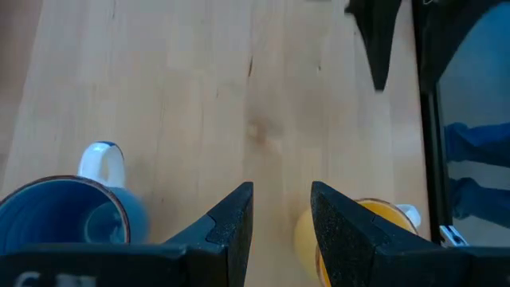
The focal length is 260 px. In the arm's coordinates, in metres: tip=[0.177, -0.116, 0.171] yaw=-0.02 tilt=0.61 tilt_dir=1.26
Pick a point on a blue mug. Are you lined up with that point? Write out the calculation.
Blue mug: pixel (68, 214)
Spot straight below the gripper: (234, 202)
Gap right in the image ≈ -0.147 m
Gap up in the image ≈ -0.013 m
Image right, in the arm's axes = (cos(yaw), sin(yaw)) = (cos(-0.02), sin(-0.02)) = (1.000, -0.020)
Image up, in the arm's axes = (-sin(yaw), cos(yaw)) = (0.020, 1.000)
Move = gap right × image right + gap up × image up = -0.147 × (1.000, -0.020) + (-0.013) × (0.020, 1.000) = (-0.147, -0.010) m
New position = tip + move = (0.177, -0.116) + (-0.147, -0.010) = (0.030, -0.126) m
Length of the move = √((-0.147)² + (-0.010)²) = 0.147 m
Lined up (within 0.02 m)? 0.147 ≥ 0.02, so no
